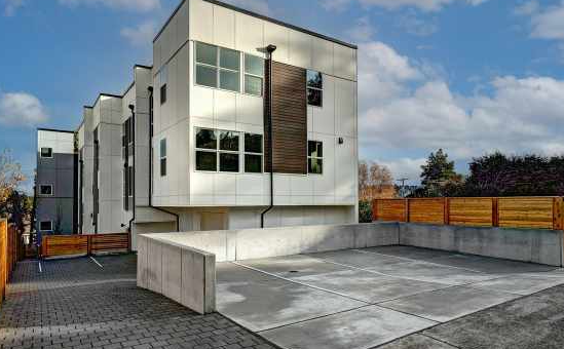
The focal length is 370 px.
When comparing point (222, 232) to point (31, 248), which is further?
point (31, 248)

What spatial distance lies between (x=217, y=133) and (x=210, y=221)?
5.24 m

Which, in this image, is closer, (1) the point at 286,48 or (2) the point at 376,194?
(1) the point at 286,48

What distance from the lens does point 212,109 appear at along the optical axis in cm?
1376

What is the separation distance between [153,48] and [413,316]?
1585 centimetres

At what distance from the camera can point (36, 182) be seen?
33000 millimetres

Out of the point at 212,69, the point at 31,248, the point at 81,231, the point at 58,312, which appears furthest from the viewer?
the point at 81,231

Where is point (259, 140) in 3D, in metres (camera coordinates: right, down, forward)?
(-0.90, -1.37, 14.86)

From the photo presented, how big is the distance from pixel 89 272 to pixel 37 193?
24078mm

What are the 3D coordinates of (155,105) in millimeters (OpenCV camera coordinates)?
(-5709, -3131, 16850)

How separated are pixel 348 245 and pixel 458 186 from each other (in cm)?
2102

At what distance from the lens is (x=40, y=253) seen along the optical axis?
65.6 ft

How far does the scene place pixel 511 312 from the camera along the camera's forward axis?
636 centimetres

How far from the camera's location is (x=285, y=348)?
4953mm

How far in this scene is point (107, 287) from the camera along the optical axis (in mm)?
9668

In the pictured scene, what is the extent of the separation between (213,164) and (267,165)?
7.61ft

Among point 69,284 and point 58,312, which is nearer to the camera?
point 58,312

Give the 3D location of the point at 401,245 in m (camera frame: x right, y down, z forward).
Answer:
(5.15, 3.09, 16.18)

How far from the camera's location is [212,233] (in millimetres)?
12076

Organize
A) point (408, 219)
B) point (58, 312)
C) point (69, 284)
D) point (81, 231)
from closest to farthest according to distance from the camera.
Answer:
point (58, 312) → point (69, 284) → point (408, 219) → point (81, 231)

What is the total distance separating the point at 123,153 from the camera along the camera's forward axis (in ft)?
76.9

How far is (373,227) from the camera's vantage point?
15.9 metres

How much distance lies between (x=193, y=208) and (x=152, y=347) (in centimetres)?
1200
